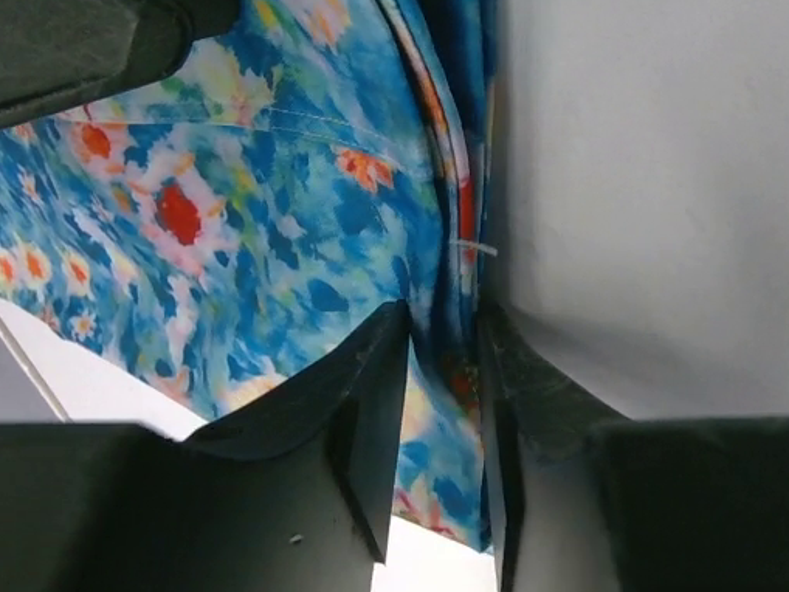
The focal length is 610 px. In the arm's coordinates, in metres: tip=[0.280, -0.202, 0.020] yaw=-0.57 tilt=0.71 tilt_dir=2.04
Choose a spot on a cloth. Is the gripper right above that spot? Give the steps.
Cloth: at (202, 225)
Spot straight below the gripper: (454, 302)
Gap right in the image ≈ -0.089 m
Gap up in the image ≈ -0.001 m
Image right, in the arm's axes = (cos(yaw), sin(yaw)) = (cos(-0.57), sin(-0.57)) = (0.842, -0.540)
Image up, in the arm's axes = (-sin(yaw), cos(yaw)) = (0.540, 0.842)
Move = gap right × image right + gap up × image up = -0.089 × (0.842, -0.540) + (-0.001) × (0.540, 0.842) = (-0.075, 0.047) m
Goal = tip + move = (0.280, -0.202) + (-0.075, 0.047) = (0.205, -0.155) m
Distance to move = √((-0.075)² + 0.047²) = 0.089 m
Lined up (within 0.02 m)? 0.089 ≥ 0.02, so no
